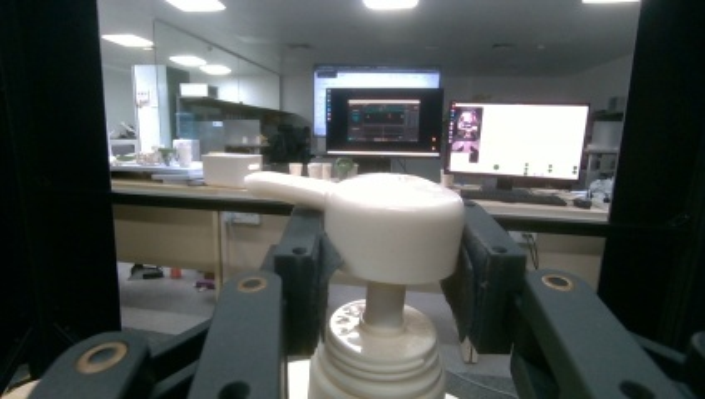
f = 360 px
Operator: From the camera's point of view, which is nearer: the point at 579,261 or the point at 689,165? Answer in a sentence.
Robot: I'd say the point at 689,165.
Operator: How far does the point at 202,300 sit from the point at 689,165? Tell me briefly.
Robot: 2.23 m or so.
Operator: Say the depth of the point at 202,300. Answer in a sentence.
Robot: Its depth is about 2.12 m.
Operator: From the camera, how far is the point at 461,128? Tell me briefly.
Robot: Depth: 1.70 m.
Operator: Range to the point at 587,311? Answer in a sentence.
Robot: The depth is 0.06 m.
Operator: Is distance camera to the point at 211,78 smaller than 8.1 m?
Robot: yes
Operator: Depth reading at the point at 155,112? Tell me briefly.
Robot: Maybe 4.65 m.
